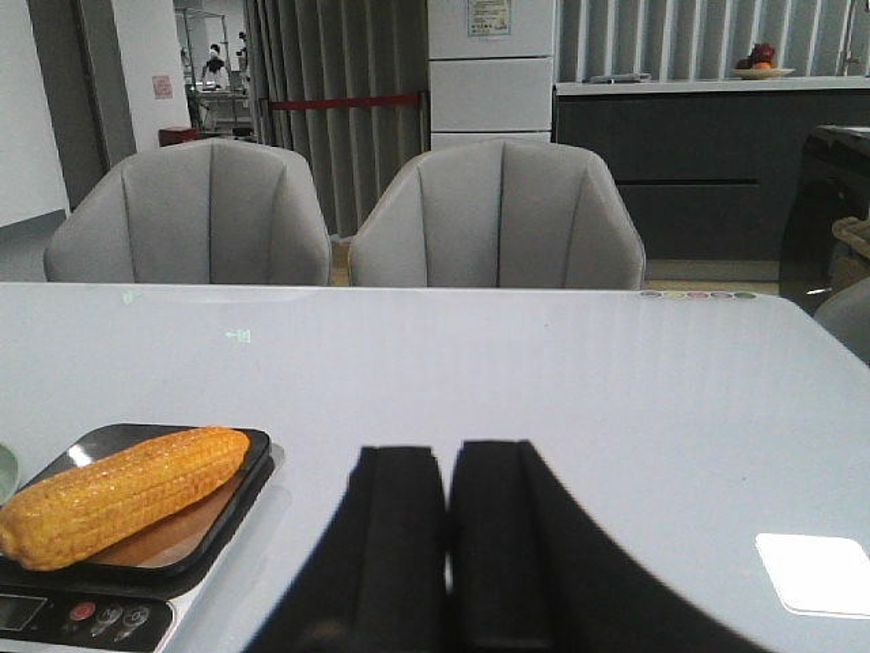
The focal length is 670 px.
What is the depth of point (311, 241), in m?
1.11
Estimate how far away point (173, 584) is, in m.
0.35
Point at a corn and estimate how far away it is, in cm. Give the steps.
Location: (79, 510)
Opposite edges: (108, 457), (139, 530)
Size in pixels = sqrt((139 - 108)**2 + (530 - 457)**2) = 79 px
Actual size ~ 4.3 cm
Distance = focal length * actual size / size in pixels = 670 * 4.3 / 79 = 36.5 cm
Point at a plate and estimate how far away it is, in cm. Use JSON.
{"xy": [748, 74], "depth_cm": 305.7}
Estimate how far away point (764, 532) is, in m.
0.42
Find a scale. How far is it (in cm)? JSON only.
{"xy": [123, 599], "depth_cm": 34.6}
